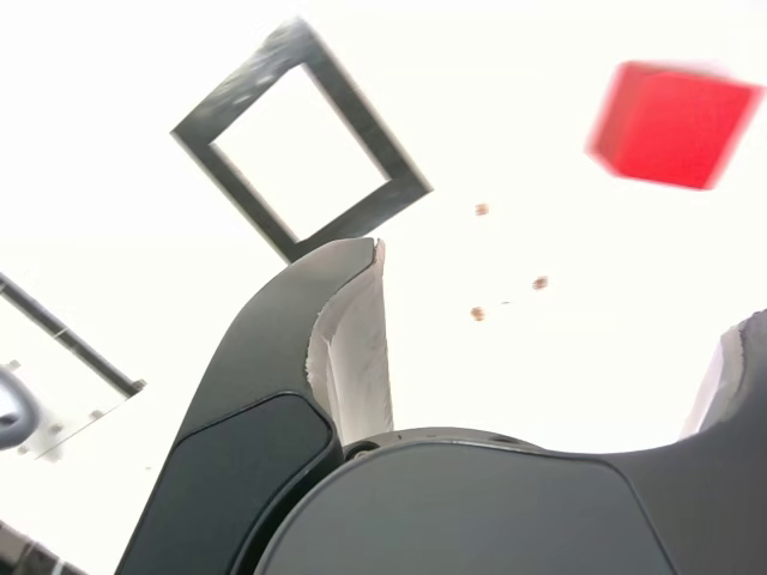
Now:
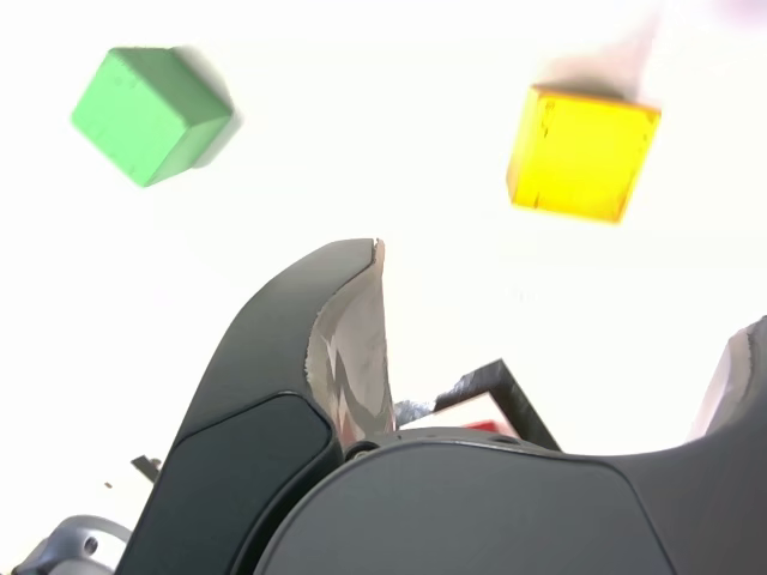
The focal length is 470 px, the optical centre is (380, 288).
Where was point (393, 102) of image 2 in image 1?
out of view
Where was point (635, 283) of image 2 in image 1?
out of view
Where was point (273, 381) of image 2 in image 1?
on the gripper
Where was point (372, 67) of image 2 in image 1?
out of view
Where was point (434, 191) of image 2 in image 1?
out of view
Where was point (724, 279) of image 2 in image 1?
out of view
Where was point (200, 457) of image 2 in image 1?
on the gripper
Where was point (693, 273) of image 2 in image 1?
out of view
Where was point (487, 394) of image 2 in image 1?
[297, 63]
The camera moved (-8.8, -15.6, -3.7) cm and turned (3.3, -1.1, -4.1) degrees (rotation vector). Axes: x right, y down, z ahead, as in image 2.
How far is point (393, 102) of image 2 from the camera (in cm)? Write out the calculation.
In image 1: out of view, so can't triangulate
Depth by eye ≈ 20.4 cm
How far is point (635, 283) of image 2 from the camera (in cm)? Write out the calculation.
In image 1: out of view, so can't triangulate
Depth by eye ≈ 22.0 cm
